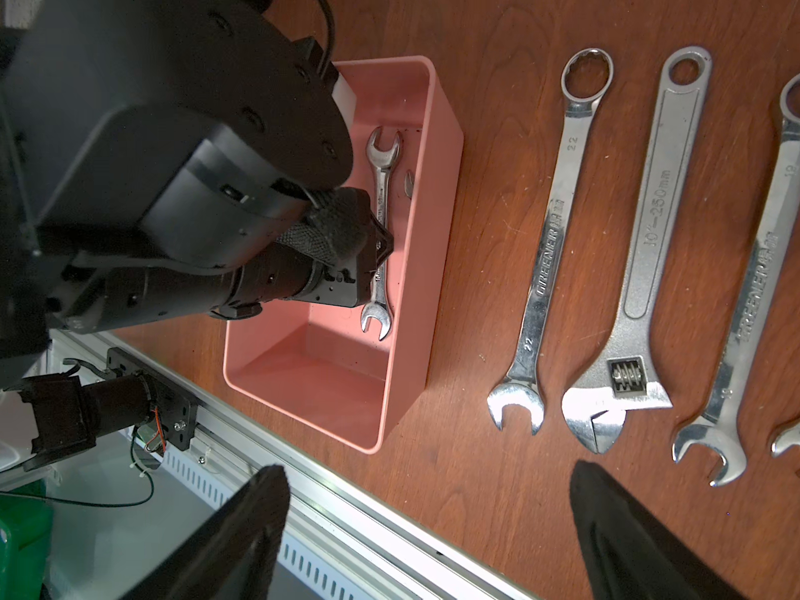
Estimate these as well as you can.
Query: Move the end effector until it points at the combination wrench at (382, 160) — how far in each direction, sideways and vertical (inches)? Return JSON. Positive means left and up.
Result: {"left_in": 2, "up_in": 2}
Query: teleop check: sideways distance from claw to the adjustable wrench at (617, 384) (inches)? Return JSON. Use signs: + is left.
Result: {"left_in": -5}
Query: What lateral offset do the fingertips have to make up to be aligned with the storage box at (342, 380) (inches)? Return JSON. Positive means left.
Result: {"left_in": 3}
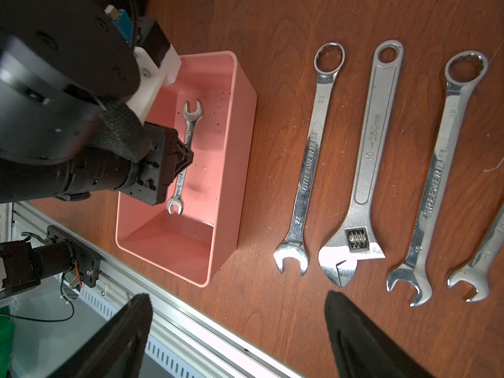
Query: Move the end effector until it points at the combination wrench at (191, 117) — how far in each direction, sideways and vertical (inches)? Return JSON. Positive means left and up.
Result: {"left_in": 3, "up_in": 1}
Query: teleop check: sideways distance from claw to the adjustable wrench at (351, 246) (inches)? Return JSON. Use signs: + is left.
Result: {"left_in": -5}
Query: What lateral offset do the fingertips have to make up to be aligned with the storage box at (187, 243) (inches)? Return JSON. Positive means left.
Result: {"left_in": 3}
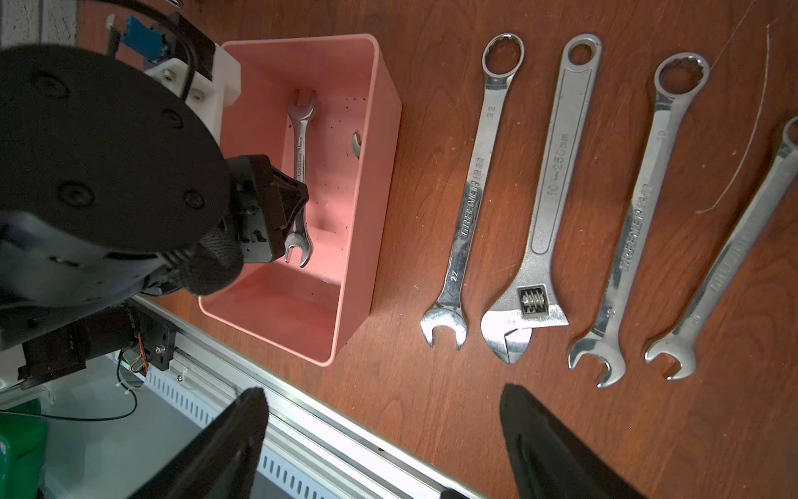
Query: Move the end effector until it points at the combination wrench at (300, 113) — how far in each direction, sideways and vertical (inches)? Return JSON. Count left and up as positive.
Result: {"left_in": 4, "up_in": 3}
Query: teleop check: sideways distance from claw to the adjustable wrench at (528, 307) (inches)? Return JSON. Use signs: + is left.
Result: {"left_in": -4}
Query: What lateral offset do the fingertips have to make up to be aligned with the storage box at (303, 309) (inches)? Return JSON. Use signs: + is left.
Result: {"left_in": 4}
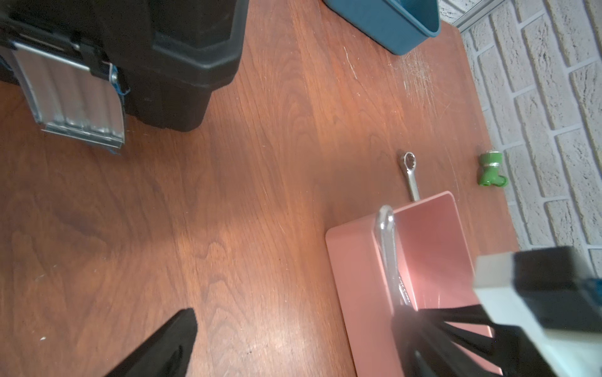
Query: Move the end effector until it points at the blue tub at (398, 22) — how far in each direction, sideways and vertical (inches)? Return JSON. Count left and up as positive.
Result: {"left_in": -6, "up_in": 6}
